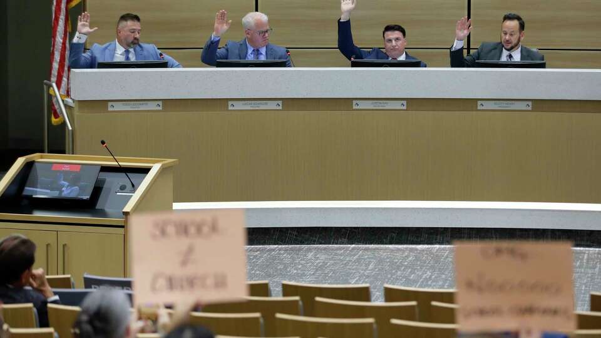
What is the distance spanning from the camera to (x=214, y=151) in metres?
14.3

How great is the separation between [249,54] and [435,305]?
8.36 m

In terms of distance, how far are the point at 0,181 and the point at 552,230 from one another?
16.2 ft

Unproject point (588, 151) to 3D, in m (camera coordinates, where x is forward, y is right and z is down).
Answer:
(14.17, 2.23, -0.13)

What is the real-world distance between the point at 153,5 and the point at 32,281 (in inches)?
477

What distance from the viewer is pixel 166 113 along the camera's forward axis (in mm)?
14078

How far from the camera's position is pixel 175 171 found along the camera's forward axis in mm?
14164

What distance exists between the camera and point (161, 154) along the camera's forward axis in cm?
1417

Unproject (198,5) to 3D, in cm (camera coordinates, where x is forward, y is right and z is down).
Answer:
(1928, -108, -171)

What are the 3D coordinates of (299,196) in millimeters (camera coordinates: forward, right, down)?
(14484, -7, 215)

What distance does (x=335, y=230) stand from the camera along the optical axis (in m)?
14.2

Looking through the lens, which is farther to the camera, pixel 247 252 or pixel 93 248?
pixel 247 252

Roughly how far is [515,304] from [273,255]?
8.83 metres

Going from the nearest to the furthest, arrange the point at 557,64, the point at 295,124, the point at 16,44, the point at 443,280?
the point at 443,280, the point at 295,124, the point at 557,64, the point at 16,44

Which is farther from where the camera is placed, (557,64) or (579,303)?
(557,64)

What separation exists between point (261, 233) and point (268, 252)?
1.48 ft

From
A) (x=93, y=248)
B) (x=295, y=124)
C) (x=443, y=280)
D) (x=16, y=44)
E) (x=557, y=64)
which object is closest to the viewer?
(x=93, y=248)

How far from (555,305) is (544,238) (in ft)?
30.9

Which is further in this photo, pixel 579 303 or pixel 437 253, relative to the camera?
pixel 437 253

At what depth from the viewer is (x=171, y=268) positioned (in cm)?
482

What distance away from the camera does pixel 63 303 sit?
7.60 meters

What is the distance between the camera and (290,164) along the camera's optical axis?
14.4 meters

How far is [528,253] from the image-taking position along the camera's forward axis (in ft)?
15.3
